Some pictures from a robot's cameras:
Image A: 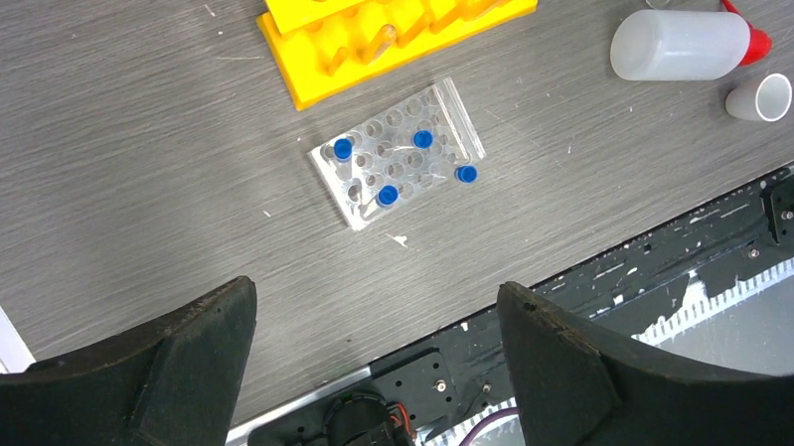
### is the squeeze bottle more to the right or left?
right

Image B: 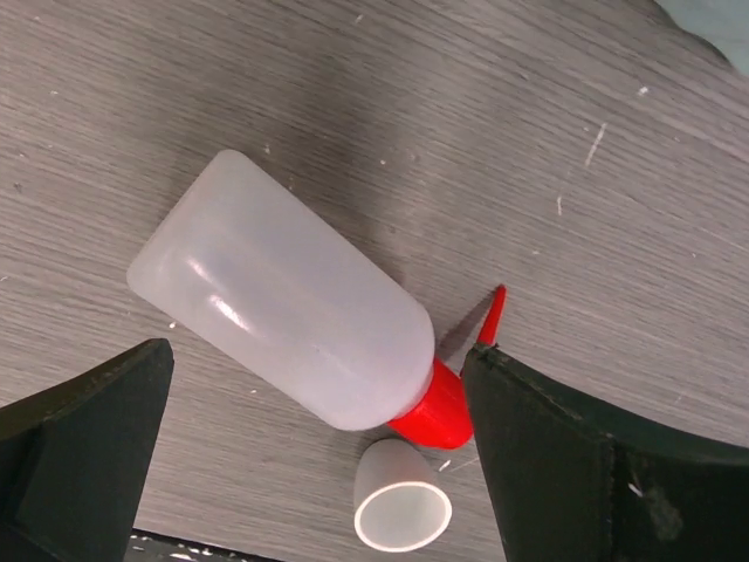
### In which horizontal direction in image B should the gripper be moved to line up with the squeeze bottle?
left

